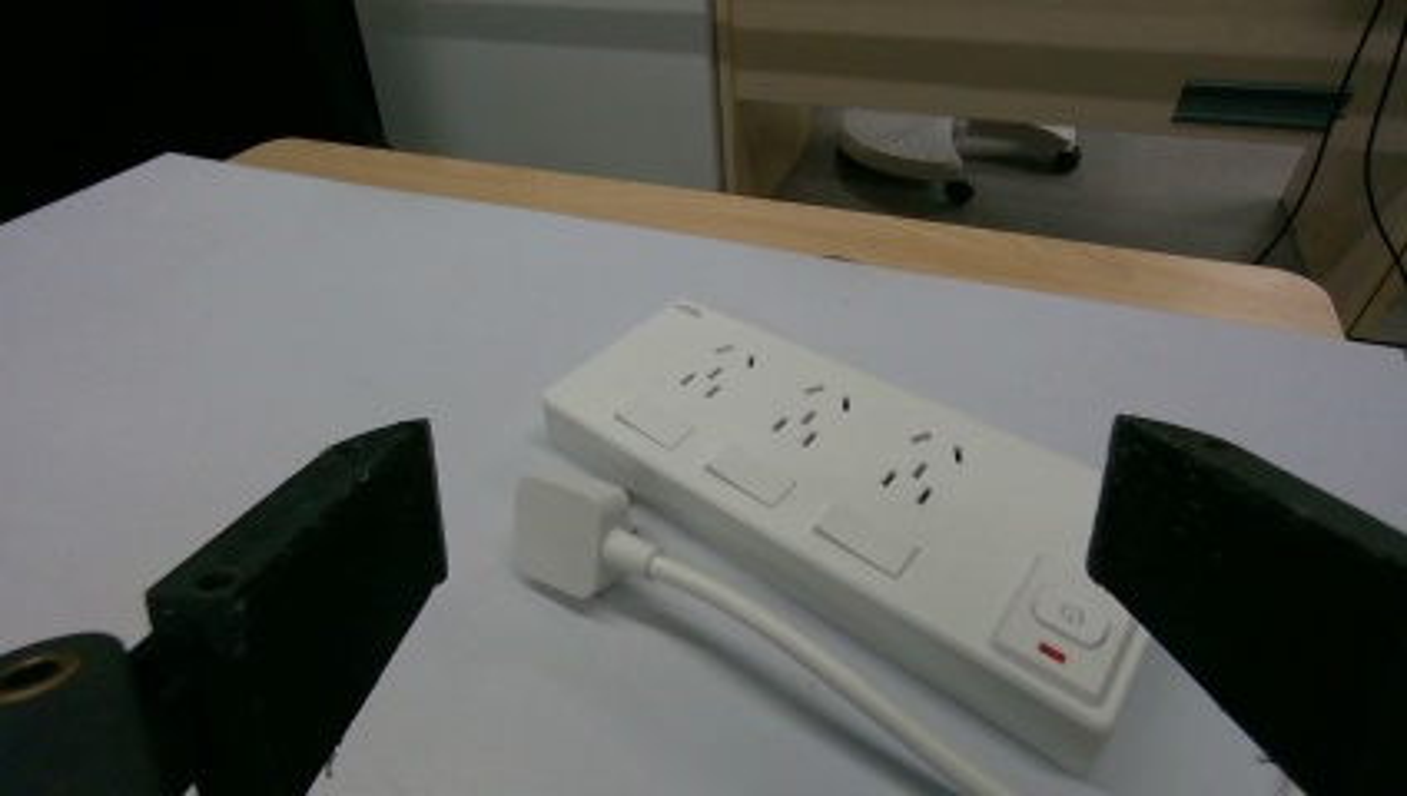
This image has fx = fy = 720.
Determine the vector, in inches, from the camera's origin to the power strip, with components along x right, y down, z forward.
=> 1.6, 1.3, 9.1
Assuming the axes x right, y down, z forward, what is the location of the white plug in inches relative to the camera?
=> -1.6, 1.7, 8.9
